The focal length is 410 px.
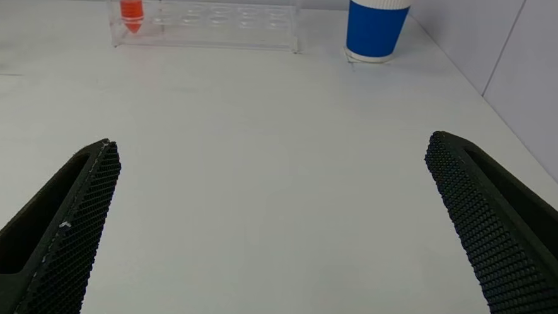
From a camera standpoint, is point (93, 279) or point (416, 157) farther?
point (416, 157)

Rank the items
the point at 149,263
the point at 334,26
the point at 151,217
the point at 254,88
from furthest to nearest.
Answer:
the point at 334,26
the point at 254,88
the point at 151,217
the point at 149,263

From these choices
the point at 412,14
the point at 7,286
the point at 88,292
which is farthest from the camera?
the point at 412,14

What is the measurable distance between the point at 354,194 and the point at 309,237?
61 millimetres

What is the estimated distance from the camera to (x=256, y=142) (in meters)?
0.366

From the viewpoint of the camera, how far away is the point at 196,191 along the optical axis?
30.8 centimetres

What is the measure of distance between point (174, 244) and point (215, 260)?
31 mm

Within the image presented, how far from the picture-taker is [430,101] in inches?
17.78

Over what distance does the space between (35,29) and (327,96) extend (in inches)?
16.12

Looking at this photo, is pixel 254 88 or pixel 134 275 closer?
pixel 134 275

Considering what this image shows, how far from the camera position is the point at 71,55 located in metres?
0.478

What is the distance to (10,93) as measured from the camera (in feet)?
1.311

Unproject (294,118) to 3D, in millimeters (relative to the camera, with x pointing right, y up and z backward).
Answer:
(14, 37, -404)

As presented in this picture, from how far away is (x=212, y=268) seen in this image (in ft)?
0.836

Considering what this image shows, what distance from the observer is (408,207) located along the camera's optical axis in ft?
1.041

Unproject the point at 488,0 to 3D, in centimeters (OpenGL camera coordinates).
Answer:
(22.4, 16.8, -46.7)

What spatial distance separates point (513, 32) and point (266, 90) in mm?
248

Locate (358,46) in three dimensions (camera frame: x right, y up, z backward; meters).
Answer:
(0.095, 0.133, -0.512)

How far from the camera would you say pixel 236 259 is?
0.860 ft

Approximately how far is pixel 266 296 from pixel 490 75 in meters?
0.360

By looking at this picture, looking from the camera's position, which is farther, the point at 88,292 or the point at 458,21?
the point at 458,21

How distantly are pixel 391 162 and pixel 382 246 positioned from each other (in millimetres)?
97

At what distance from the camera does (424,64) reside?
0.528 metres
